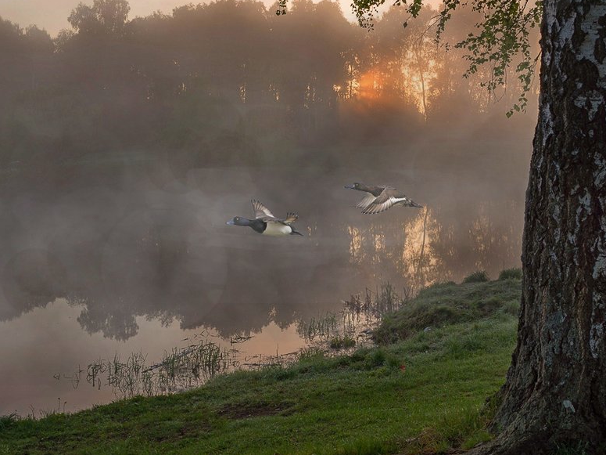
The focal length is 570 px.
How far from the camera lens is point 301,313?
21.5 m

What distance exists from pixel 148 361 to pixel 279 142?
212 ft

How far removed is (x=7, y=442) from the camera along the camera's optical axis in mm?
10001

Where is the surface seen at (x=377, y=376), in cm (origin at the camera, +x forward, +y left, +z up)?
(1197, -151, -305)

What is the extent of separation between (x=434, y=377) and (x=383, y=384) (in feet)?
3.26

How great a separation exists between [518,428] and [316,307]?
58.0 feet

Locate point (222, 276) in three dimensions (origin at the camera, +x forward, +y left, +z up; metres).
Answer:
(27.92, 3.97, -2.37)

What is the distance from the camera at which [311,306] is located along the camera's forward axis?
885 inches

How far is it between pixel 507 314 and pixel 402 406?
8123 mm

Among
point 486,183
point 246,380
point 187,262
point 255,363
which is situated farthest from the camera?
point 486,183

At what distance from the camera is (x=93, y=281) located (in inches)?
1055

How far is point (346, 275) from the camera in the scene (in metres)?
27.9

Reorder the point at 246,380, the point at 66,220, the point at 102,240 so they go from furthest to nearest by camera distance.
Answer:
the point at 66,220 > the point at 102,240 > the point at 246,380

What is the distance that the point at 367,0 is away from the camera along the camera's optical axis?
35.0 feet

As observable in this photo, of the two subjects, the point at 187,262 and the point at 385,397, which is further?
the point at 187,262

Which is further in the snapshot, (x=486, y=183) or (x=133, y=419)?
(x=486, y=183)

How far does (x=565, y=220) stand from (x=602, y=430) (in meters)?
1.63

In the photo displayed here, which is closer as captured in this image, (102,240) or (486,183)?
(102,240)

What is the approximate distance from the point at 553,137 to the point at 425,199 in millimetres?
52466

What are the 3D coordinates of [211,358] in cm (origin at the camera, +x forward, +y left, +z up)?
(1595, 257, -365)

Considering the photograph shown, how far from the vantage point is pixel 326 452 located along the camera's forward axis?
5.28 m

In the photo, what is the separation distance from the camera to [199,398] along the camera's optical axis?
1212cm

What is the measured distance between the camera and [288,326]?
20.0 meters
